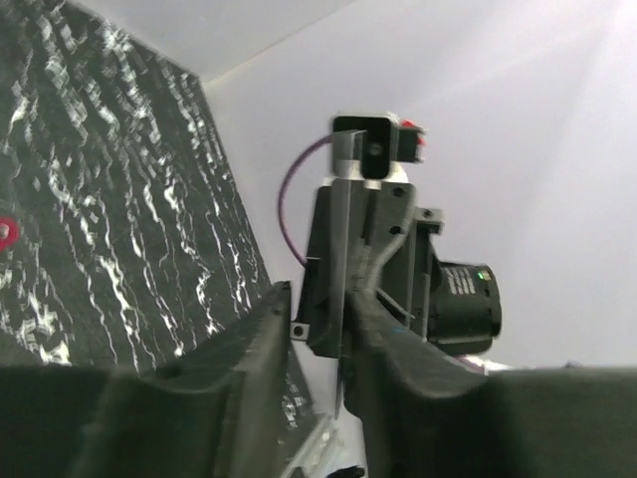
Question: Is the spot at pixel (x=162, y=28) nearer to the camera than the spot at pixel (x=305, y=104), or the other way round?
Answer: The spot at pixel (x=162, y=28).

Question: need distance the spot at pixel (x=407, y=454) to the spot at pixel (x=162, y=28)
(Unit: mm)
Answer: About 817 mm.

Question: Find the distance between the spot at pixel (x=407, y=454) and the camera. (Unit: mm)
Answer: About 57 mm.

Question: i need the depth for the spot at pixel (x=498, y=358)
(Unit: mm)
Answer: About 746 mm.

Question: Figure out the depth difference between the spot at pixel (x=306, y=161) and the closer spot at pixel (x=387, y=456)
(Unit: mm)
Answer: About 796 mm.

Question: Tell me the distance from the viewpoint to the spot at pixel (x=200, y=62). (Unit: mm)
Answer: About 851 mm.

